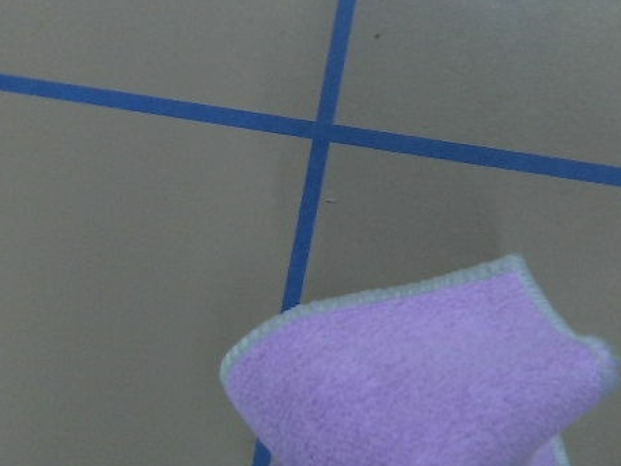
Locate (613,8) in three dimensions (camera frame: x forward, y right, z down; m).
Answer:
(0.323, 0.161, -0.119)

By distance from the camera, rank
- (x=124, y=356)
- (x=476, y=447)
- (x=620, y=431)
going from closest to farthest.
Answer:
1. (x=476, y=447)
2. (x=620, y=431)
3. (x=124, y=356)

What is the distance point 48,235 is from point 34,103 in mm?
80

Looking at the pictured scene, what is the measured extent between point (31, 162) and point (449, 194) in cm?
24.8

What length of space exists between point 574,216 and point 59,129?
300mm

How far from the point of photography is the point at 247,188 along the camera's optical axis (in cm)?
36.2

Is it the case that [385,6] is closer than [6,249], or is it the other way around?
[385,6]

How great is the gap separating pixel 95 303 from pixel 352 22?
221mm

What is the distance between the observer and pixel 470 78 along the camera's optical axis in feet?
1.11

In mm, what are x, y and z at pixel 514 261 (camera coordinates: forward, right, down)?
(329, 108, 15)

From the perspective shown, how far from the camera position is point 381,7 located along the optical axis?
1.138ft

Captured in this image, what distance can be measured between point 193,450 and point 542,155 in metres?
0.26

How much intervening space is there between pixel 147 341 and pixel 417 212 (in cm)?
17.3

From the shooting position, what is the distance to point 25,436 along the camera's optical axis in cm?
38.7

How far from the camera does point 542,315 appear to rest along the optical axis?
228 mm

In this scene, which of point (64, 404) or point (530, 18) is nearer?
point (530, 18)

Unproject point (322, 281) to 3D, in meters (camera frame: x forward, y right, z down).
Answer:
(0.355, 0.007, 0.028)

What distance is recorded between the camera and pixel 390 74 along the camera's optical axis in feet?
1.14

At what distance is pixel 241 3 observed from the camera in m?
0.36

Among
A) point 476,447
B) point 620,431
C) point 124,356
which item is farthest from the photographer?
point 124,356

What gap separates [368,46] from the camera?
34.8 centimetres

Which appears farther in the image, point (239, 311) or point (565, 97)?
point (239, 311)

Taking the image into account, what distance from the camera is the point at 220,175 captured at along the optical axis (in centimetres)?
36.4
